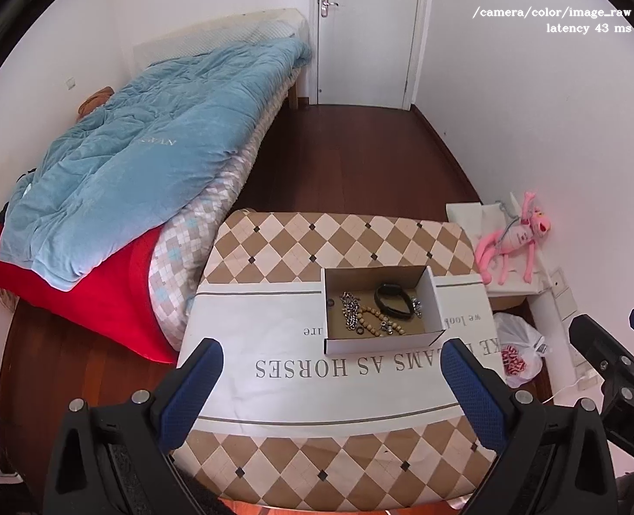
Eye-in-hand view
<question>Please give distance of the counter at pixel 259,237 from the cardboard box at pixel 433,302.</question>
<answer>around 364 mm</answer>
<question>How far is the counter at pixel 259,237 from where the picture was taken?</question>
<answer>around 553 mm</answer>
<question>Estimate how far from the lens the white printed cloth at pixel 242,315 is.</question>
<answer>around 444 mm</answer>
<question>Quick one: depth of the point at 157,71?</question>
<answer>around 1321 mm</answer>
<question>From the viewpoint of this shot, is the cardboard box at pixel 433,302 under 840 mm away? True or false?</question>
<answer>true</answer>
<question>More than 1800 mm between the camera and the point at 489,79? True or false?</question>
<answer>false</answer>
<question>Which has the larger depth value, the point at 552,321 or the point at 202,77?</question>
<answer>the point at 202,77</answer>
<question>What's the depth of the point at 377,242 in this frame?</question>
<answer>around 543 mm</answer>
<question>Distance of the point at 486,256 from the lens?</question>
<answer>around 796 mm</answer>
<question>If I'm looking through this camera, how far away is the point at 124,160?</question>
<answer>around 460 mm</answer>
